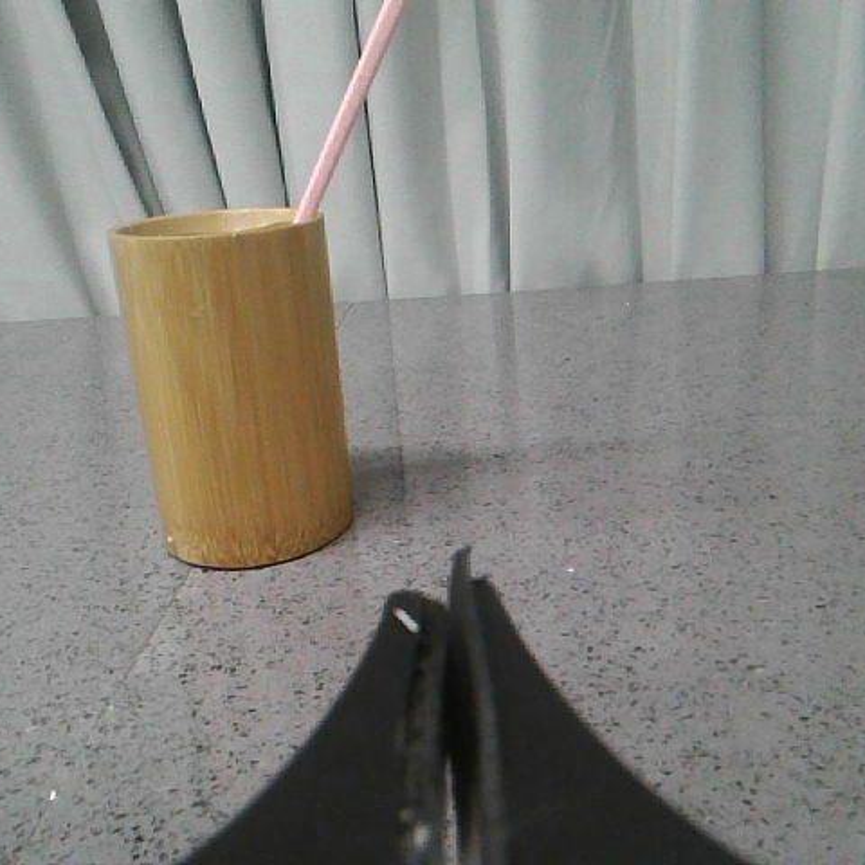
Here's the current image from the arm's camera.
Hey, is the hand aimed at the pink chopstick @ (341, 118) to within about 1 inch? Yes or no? No.
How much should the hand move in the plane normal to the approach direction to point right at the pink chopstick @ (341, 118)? Left 37 millimetres, up 57 millimetres.
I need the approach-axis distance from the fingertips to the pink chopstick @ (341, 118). About 253 millimetres.
